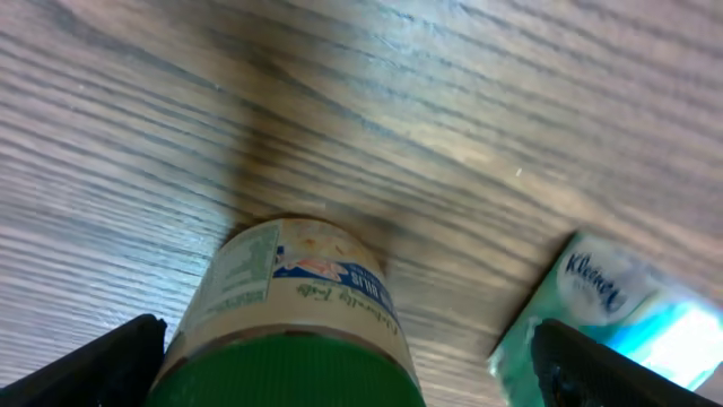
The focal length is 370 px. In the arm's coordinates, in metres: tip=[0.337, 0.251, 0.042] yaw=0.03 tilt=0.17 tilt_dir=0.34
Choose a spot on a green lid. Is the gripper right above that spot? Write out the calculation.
Green lid: at (289, 373)
Where the gripper would land: (339, 250)
Offset right in the picture ≈ -0.016 m
Offset up in the picture ≈ 0.013 m (measured in the arm's xy plane; from this camera angle, the point appears below the landing spot)
Picture right, in the arm's axes = (cos(yaw), sin(yaw)) = (cos(0.03), sin(0.03)) = (1.000, 0.030)
Picture up, in the arm's axes = (-sin(yaw), cos(yaw)) = (-0.030, 1.000)
Move = offset right * picture right + offset up * picture up = -0.016 * (1.000, 0.030) + 0.013 * (-0.030, 1.000) = (-0.016, 0.013) m
New position = tip + move = (0.337, 0.251) + (-0.016, 0.013) = (0.321, 0.264) m
Distance to move = sqrt((-0.016)^2 + 0.013^2) = 0.021 m
Lined up (within 0.02 m)? 0.021 >= 0.02, so no
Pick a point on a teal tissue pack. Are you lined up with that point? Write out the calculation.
Teal tissue pack: at (610, 305)
Where the gripper would land: (339, 250)
Offset right in the picture ≈ 0.086 m
Offset up in the picture ≈ -0.008 m
Picture right, in the arm's axes = (cos(yaw), sin(yaw)) = (cos(0.03), sin(0.03)) = (1.000, 0.030)
Picture up, in the arm's axes = (-sin(yaw), cos(yaw)) = (-0.030, 1.000)
Move = offset right * picture right + offset up * picture up = 0.086 * (1.000, 0.030) + (-0.008) * (-0.030, 1.000) = (0.086, -0.005) m
New position = tip + move = (0.337, 0.251) + (0.086, -0.005) = (0.423, 0.246) m
Distance to move = sqrt(0.086^2 + (-0.005)^2) = 0.086 m
Lined up (within 0.02 m)? 0.086 >= 0.02, so no
